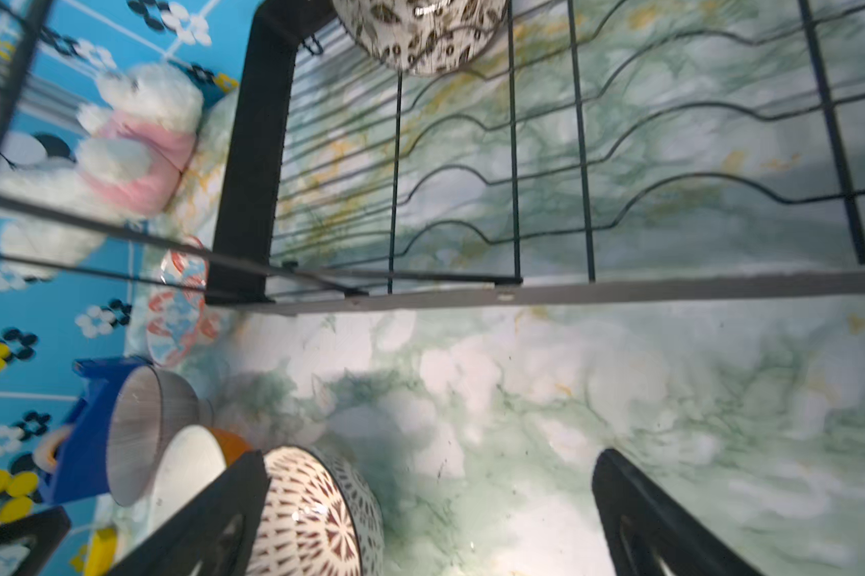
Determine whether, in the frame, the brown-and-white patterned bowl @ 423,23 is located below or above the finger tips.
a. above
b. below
a. above
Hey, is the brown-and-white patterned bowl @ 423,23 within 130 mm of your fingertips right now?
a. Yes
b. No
b. No
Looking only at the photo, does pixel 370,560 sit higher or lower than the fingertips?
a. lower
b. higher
a. lower
